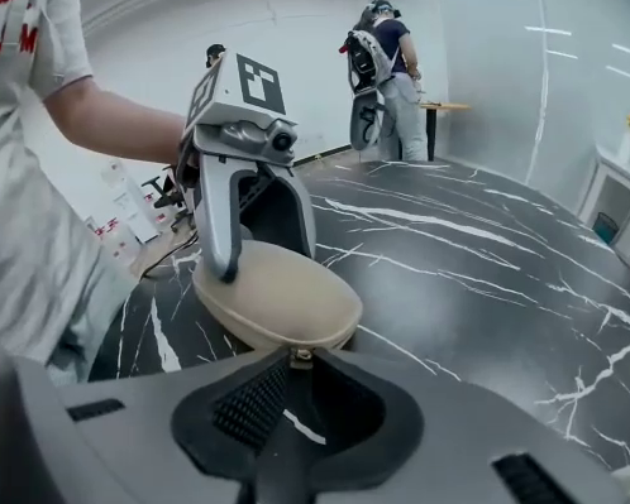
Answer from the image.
Operator: Give me the range from the camera to the point at <235, 269>. [cm]
Robot: 11.8 cm
Operator: So how much further back is the point at <445, 209> than the point at <428, 243>, then (cm)?
Robot: 4.0 cm
Operator: Work out how far the point at <161, 345> is from the point at <235, 269>. [cm]
Robot: 16.5 cm
Operator: Given the point at <300, 138> and the point at <161, 345>, return the one closer to the camera.
Robot: the point at <161, 345>
Operator: farther from camera: the point at <233, 311> than the point at <424, 235>? (Y/N)
Robot: N
Operator: How far is the point at <233, 311> located from the point at <424, 235> (cm)?
Robot: 22.1 cm
